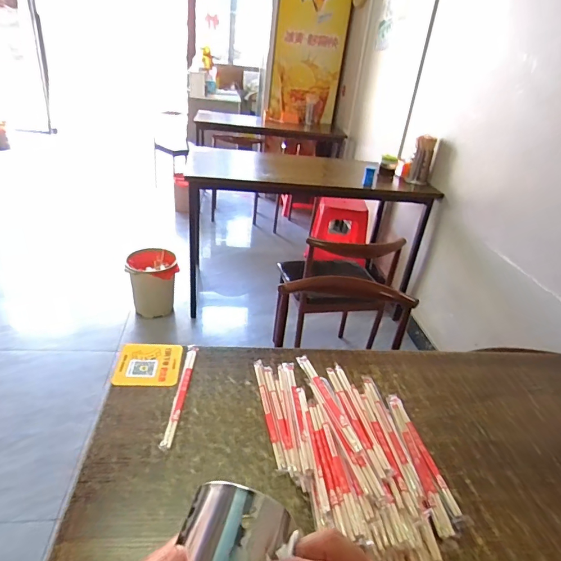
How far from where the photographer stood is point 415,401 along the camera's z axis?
66.3cm

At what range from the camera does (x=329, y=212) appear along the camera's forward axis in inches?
110.01

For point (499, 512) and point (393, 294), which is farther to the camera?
point (393, 294)

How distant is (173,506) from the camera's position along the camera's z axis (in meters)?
0.47

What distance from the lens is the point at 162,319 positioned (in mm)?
2139

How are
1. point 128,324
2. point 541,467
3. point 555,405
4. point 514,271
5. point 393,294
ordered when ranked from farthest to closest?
point 128,324 > point 514,271 > point 393,294 > point 555,405 > point 541,467

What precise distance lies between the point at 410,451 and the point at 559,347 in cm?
111.8

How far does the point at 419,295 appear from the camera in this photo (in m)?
2.06

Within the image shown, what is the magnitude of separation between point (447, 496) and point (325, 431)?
172 millimetres

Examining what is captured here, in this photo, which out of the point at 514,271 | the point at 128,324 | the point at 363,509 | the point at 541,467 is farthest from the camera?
the point at 128,324

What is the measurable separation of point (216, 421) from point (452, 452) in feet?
1.13

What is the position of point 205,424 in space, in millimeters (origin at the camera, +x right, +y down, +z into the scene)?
(-108, 208, 580)

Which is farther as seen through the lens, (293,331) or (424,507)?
(293,331)

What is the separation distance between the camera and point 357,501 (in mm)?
468

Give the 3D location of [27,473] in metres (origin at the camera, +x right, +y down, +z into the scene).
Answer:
(-0.818, 0.622, 1.298)

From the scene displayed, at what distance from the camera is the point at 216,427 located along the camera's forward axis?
1.900 feet

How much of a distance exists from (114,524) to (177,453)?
0.344 ft

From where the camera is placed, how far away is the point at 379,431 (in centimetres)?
56.7

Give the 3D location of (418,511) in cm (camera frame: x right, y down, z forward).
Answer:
(16.3, 27.4, 47.5)

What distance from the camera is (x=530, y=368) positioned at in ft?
2.59

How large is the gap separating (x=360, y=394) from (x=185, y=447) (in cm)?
27.2

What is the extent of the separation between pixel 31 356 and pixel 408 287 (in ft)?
6.40
